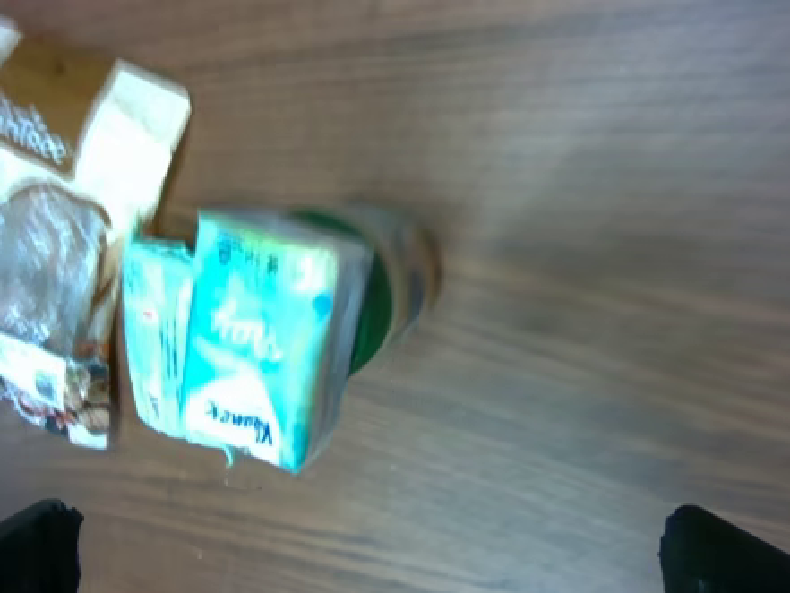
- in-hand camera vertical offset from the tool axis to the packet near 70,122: up 4.0 centimeters
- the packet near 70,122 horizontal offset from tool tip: left 16.4 centimeters
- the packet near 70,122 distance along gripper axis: 24.1 centimeters
